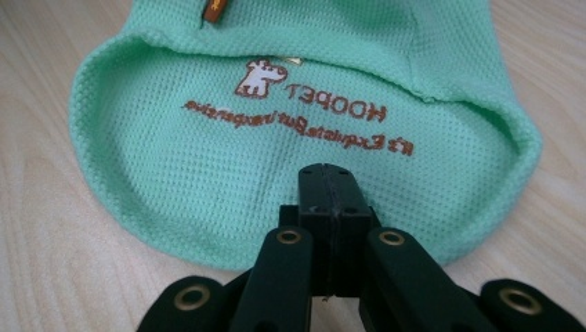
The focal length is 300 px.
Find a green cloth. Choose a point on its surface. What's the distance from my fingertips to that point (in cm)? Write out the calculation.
Where the fingertips would meet: pixel (316, 183), depth ≈ 11.2 cm
Green cloth: pixel (202, 119), depth ≈ 10.7 cm
Forward = object depth − fingertip depth = 10.7 − 11.2 = -0.5 cm
Right of the fingertips ≈ -4.1 cm
Down from the fingertips ≈ -2.3 cm
Straight-line distance = √(forward² + right² + down²) = √((-0.5)² + (-4.1)² + (-2.3)²) = 4.7 cm
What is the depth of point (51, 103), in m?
0.14
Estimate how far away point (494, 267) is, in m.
0.10
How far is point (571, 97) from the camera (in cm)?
13.0
